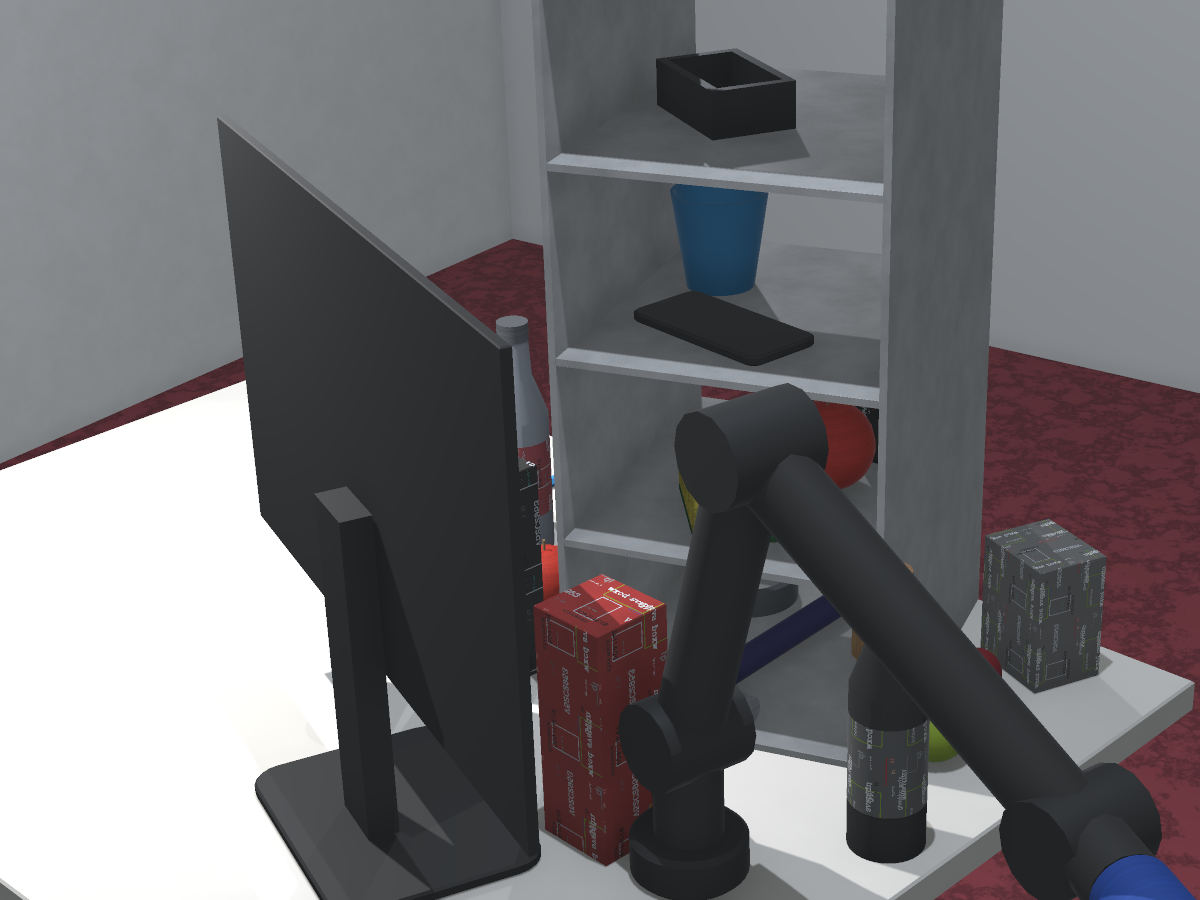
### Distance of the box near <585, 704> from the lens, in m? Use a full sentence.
The z-distance from the camera to the box near <585, 704> is 1.60m.

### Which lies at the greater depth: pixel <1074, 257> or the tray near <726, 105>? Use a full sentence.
Of pixel <1074, 257> and the tray near <726, 105>, the more remote from the camera is pixel <1074, 257>.

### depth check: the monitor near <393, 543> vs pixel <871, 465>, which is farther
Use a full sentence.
Looking at the monitor near <393, 543> and pixel <871, 465>, the one further back is pixel <871, 465>.

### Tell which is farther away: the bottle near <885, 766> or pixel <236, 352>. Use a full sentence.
Comparing the bottle near <885, 766> with pixel <236, 352>, the object at greater depth is pixel <236, 352>.

